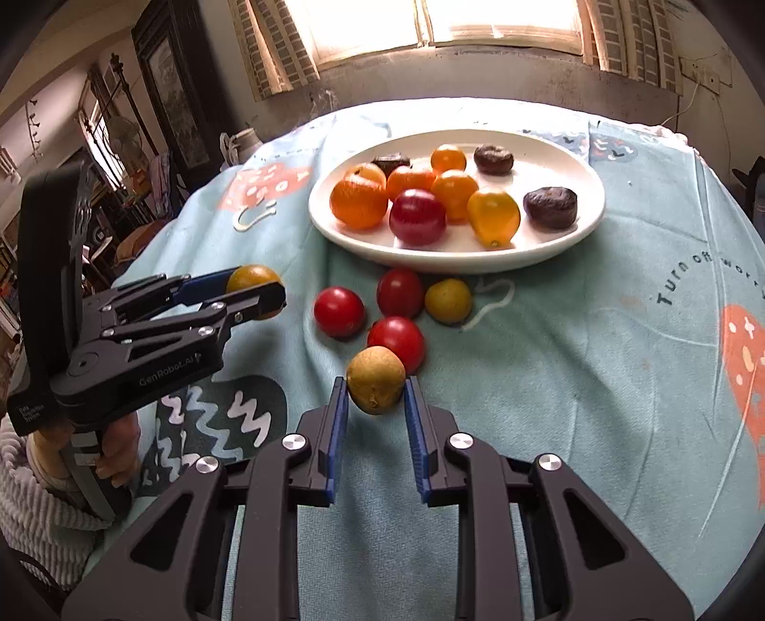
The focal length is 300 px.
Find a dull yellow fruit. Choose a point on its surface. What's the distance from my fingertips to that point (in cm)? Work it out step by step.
Where the fingertips would meet: pixel (381, 393), depth ≈ 12.9 cm
Dull yellow fruit: pixel (374, 380), depth ≈ 11.5 cm
Ahead = object depth - fingertip depth = 11.5 - 12.9 = -1.4 cm
Right of the fingertips ≈ -0.3 cm
Down from the fingertips ≈ -0.9 cm
Total distance = √(ahead² + right² + down²) = √((-1.4)² + (-0.3)² + (-0.9)²) = 1.7 cm
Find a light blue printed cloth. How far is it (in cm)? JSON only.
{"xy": [598, 382], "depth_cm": 11.4}
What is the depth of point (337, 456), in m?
0.082
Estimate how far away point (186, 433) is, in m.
0.153
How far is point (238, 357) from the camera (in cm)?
19.0
